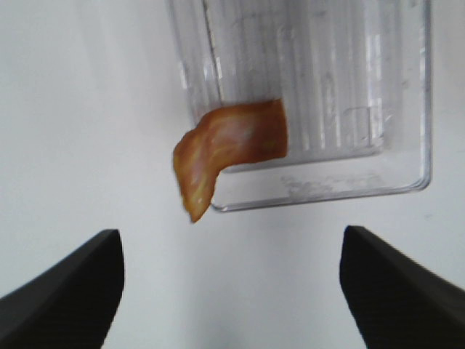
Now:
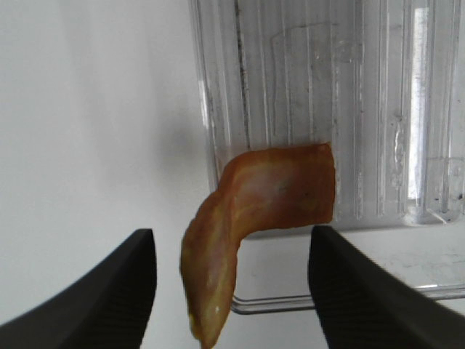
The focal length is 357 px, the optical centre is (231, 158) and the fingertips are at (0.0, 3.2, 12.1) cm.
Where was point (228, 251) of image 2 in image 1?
[207, 170]
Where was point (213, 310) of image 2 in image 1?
[197, 198]
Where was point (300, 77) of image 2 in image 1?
[255, 52]
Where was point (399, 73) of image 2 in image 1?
[327, 46]
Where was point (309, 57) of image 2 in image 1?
[260, 37]
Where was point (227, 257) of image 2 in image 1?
[207, 173]
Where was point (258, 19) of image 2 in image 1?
[221, 11]
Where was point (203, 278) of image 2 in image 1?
[188, 178]
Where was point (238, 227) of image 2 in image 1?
[217, 161]
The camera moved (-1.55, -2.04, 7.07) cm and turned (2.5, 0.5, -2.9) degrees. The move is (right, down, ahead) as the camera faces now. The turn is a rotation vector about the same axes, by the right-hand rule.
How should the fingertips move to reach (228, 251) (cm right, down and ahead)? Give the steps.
In image 1: (207, 170)
Lens distortion: small
Without the rotation = (207, 170) rotated by (-2.5, -0.5, 2.9) degrees = (203, 184)
Shift in y = 184 − 251 = -67 px
Pixels from centre = 184 − 158 = 26 px
Depth = (focal length × move down − pixels from centre × move ahead) / shift = (357 × (-2.04) − 26 × 7.07) / (-67) = (-728.28 − 183.82) / (-67) = -912.1 / (-67) = 13.6 cm
Right of the camera = (x − centre x) × depth / focal length = (228 − 231) × 13.6 / 357 = -0.1 cm
Down from the camera = (y − centre y) × depth / focal length = (251 − 158) × 13.6 / 357 = 3.5 cm
From the fingertips = (right, down, depth) − fingertips = (-0.1, 3.5, 13.6) − (0.0, 3.2, 12.1) = (-0.1, 0.3, 1.5) cm
Between the fingers? maybe
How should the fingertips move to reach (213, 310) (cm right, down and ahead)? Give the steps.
In image 1: (197, 198)
Lens distortion: small
Without the rotation = (197, 198) rotated by (-2.5, -0.5, 2.9) degrees = (191, 212)
Shift in y = 212 − 310 = -98 px
Pixels from centre = 212 − 158 = 54 px
Depth = (focal length × move down − pixels from centre × move ahead) / shift = (357 × (-2.04) − 54 × 7.07) / (-98) = (-728.28 − 381.78) / (-98) = -1110.06 / (-98) = 11.3 cm
Right of the camera = (x − centre x) × depth / focal length = (213 − 231) × 11.3 / 357 = -0.6 cm
Down from the camera = (y − centre y) × depth / focal length = (310 − 158) × 11.3 / 357 = 4.8 cm
From the fingertips = (right, down, depth) − fingertips = (-0.6, 4.8, 11.3) − (0.0, 3.2, 12.1) = (-0.6, 1.6, -0.8) cm
Between the fingers? maybe
